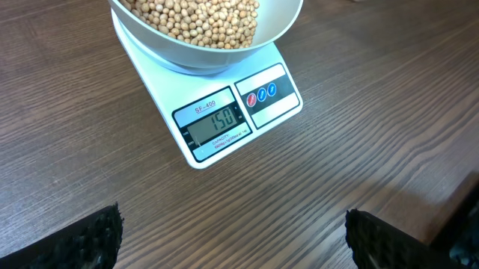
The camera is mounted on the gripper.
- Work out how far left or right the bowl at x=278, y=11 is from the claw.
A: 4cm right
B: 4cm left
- A
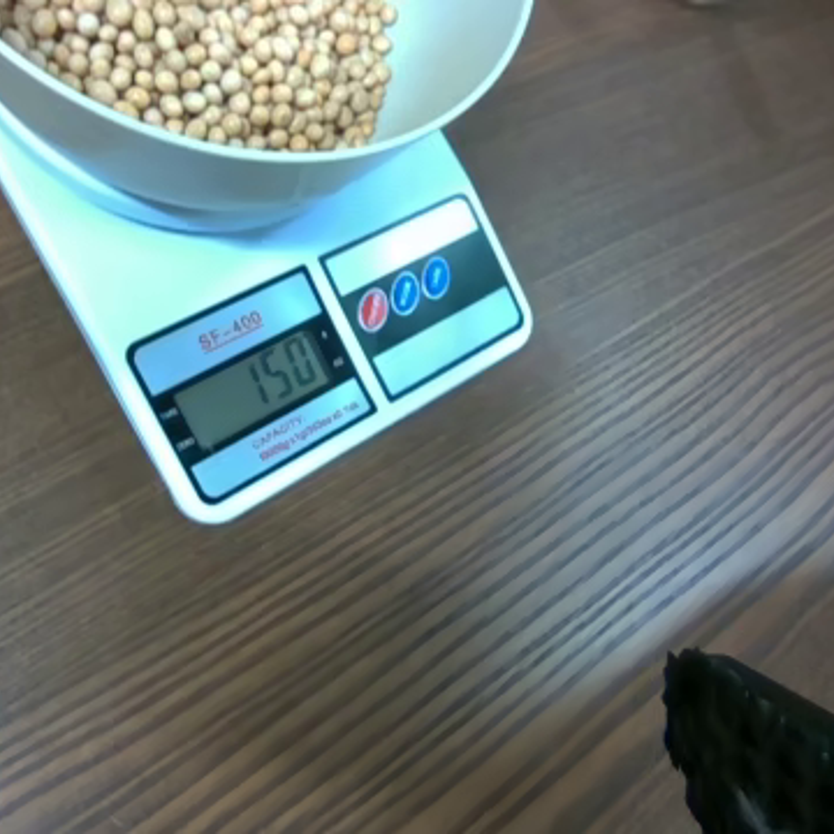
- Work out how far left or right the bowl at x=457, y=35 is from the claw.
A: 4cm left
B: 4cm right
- B
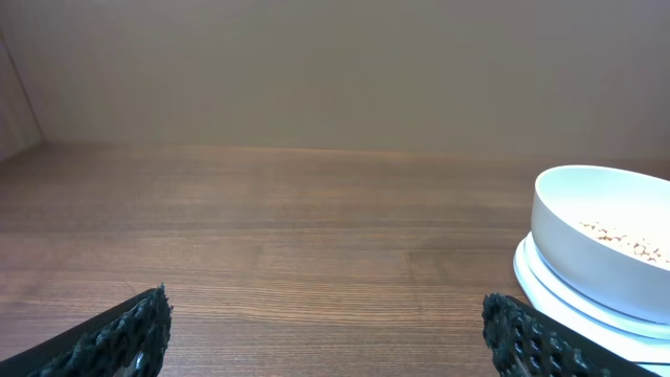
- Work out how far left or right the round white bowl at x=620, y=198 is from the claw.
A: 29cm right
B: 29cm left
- A
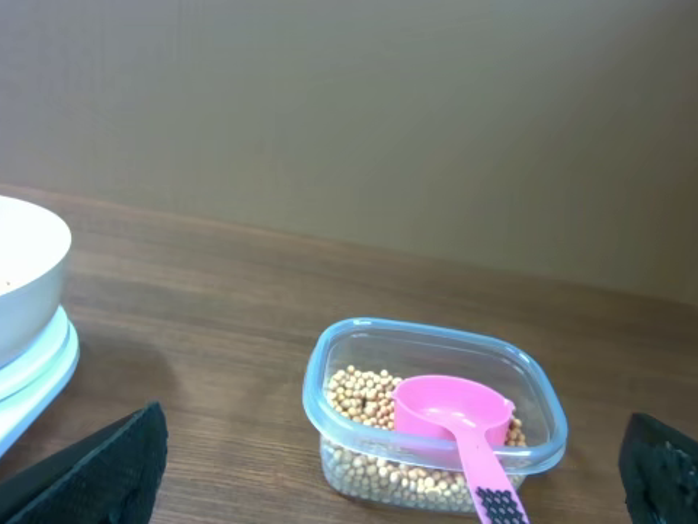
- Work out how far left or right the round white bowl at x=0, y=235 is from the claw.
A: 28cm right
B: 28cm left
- B
